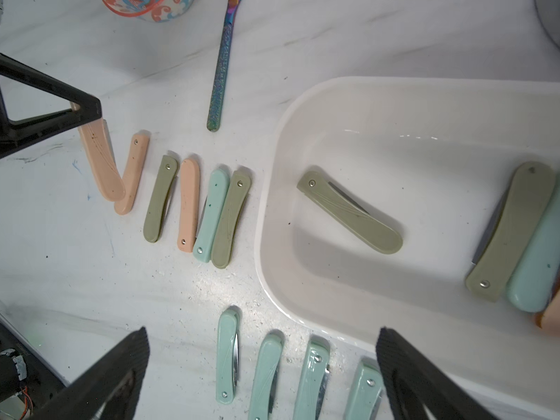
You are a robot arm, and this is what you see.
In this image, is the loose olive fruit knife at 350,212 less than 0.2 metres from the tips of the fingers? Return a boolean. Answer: True
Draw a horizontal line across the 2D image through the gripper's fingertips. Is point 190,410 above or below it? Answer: Below
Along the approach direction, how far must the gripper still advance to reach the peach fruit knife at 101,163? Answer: Around 15.6 centimetres
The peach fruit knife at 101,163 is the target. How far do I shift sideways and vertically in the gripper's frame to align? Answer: 15.5 centimetres left, then 2.4 centimetres up
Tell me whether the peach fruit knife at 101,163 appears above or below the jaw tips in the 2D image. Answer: Above
